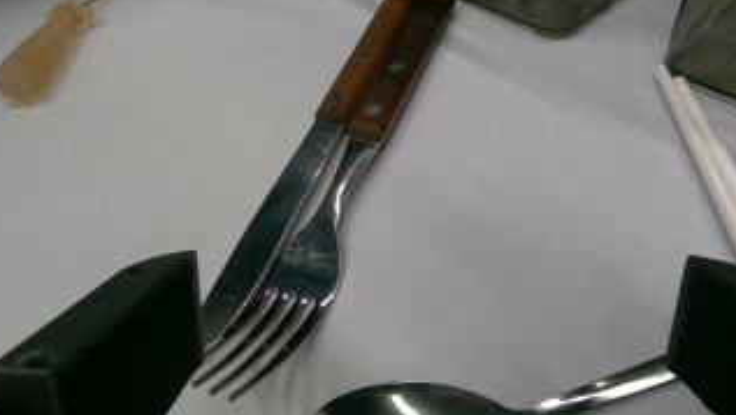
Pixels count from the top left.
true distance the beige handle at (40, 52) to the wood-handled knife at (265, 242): 194 millimeters.
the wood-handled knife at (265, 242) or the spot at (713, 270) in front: The spot at (713, 270).
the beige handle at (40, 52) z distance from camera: 267 millimeters.
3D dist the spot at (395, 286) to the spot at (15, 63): 228 millimeters.
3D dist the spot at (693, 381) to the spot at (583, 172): 94 millimeters.
